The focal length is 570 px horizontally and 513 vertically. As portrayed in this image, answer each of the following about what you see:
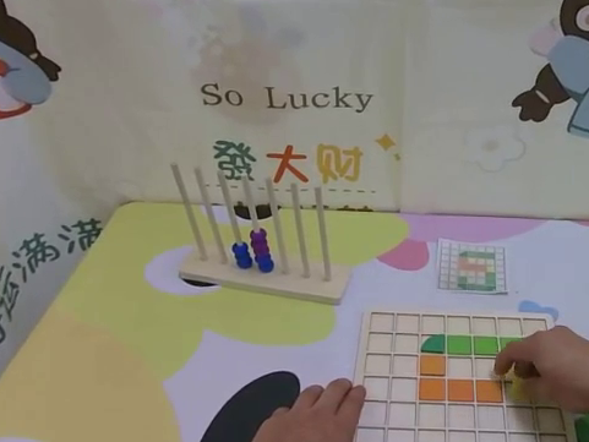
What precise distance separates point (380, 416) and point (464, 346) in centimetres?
12.5

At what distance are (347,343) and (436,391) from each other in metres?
0.116

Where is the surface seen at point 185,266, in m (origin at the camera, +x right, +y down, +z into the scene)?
(-0.130, 0.062, 0.758)

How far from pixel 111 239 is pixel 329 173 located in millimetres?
298

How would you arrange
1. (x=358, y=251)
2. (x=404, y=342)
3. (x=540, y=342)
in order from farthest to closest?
(x=358, y=251), (x=404, y=342), (x=540, y=342)

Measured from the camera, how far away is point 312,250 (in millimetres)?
685

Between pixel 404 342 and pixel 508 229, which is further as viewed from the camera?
pixel 508 229

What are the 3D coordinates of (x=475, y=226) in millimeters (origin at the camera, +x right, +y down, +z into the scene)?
(251, 10, 764)

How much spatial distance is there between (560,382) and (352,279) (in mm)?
303

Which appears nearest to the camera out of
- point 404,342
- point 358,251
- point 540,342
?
point 540,342

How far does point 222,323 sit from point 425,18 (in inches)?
17.77

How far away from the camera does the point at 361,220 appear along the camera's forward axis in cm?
80.2

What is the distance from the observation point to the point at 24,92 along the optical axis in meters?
0.778

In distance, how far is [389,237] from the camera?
2.509 ft

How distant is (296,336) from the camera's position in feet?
2.172

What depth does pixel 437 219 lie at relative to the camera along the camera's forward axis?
2.582ft

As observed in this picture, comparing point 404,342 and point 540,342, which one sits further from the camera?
point 404,342

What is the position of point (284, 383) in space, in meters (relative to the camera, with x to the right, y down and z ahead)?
(-0.008, 0.189, 0.622)

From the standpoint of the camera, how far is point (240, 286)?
0.723m

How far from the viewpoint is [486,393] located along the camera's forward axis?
1.868ft

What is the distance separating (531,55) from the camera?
2.006 feet

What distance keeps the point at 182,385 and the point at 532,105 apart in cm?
53.4
